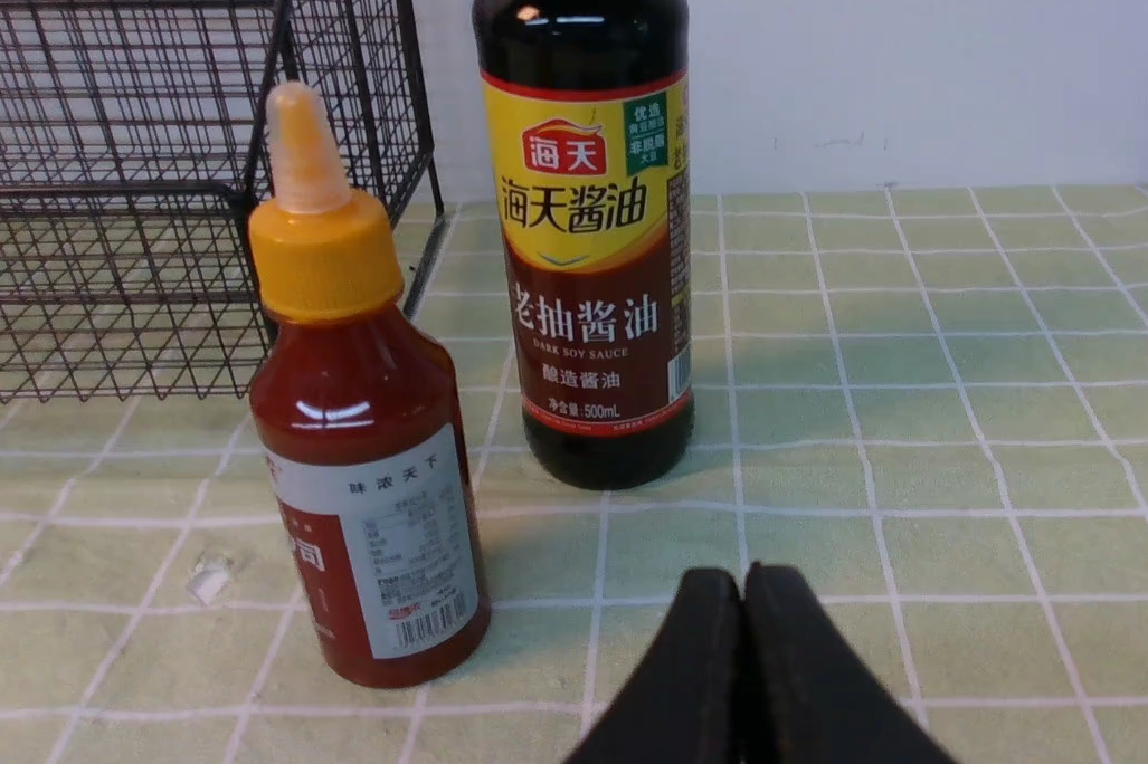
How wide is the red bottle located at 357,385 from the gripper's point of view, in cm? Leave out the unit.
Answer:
5.0
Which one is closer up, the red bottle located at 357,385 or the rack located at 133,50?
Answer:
red bottle
